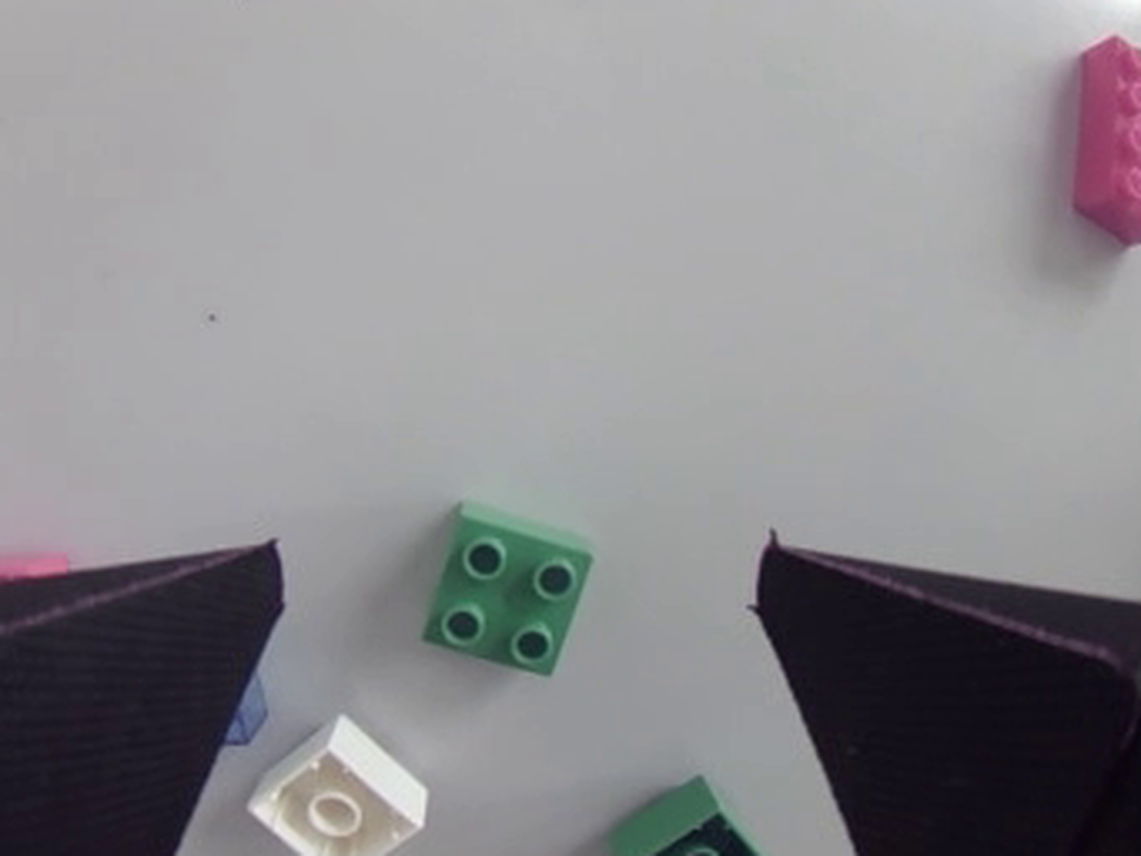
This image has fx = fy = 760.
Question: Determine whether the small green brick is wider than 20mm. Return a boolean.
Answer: True

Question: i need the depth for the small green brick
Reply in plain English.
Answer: Depth: 163mm.

